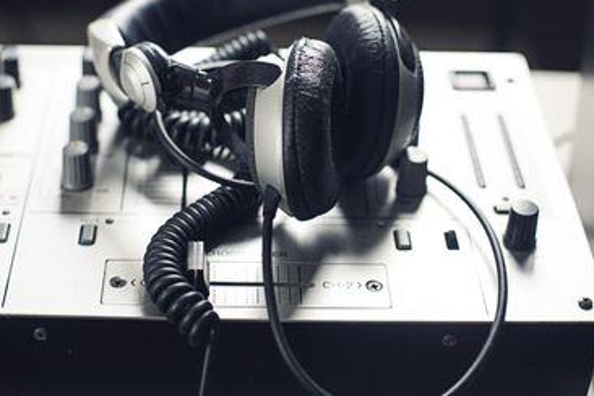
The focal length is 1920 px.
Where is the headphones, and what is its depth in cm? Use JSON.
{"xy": [296, 90], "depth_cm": 84.8}
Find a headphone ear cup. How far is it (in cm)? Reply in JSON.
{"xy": [310, 129], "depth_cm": 84.9}
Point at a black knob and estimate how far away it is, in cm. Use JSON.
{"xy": [521, 226], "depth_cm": 89.4}
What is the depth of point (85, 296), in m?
0.860
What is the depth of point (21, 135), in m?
0.974
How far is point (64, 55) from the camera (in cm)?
104.1
